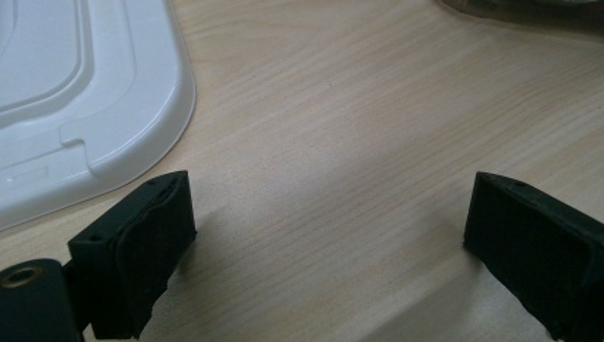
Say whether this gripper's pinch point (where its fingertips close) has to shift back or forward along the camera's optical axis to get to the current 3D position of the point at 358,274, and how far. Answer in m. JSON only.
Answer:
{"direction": "back", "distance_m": 0.017}

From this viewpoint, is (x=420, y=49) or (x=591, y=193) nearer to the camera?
(x=591, y=193)

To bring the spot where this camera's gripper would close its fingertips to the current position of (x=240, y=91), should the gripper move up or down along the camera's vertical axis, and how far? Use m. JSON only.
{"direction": "up", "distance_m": 0.040}

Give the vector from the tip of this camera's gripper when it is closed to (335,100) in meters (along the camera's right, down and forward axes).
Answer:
(0.004, -0.036, 0.012)

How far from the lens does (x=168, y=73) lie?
0.12 metres

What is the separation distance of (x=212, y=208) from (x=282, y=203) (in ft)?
0.08

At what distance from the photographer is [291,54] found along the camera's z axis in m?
0.14

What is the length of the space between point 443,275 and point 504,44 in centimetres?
11.0

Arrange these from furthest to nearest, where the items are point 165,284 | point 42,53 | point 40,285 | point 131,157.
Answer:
point 42,53 > point 131,157 > point 165,284 > point 40,285

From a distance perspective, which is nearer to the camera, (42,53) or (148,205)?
(148,205)

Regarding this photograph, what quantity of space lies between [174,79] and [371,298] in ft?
0.34

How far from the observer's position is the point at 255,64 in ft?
0.44

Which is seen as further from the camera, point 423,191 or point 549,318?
point 423,191

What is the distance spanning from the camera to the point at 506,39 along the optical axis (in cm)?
14.1

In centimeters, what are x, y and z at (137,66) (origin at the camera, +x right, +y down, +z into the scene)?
(-6.3, -4.0, 11.8)

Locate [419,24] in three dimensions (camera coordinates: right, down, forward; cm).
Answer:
(5.5, -6.9, 14.5)

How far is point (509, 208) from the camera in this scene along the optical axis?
73 mm

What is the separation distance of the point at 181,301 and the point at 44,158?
66 millimetres

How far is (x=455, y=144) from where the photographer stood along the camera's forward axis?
116 mm

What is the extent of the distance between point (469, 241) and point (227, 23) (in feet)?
0.45

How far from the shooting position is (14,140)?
10.9 cm

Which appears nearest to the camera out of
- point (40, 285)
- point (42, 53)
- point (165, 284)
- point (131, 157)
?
point (40, 285)

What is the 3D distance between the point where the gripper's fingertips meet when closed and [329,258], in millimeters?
25

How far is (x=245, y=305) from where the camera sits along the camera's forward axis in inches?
3.64

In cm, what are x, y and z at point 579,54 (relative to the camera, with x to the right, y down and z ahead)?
(12.2, -5.1, 13.6)

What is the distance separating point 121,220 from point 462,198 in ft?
0.34

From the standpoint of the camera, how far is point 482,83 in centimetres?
12.9
